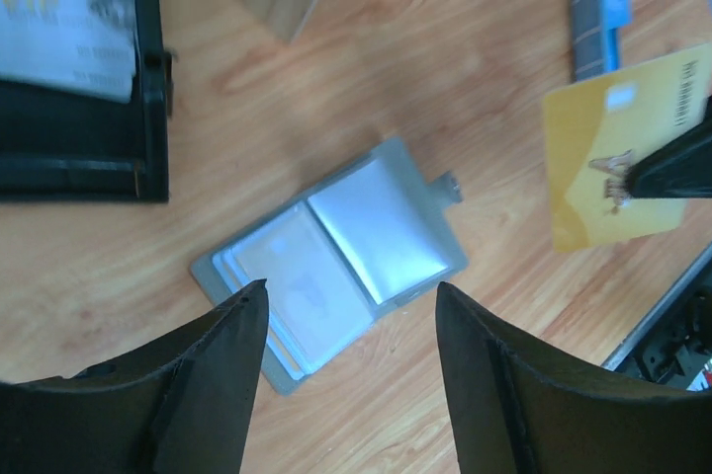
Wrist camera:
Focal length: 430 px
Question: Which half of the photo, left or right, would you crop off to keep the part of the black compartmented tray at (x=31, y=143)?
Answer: right

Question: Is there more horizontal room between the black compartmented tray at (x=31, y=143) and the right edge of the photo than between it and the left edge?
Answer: yes

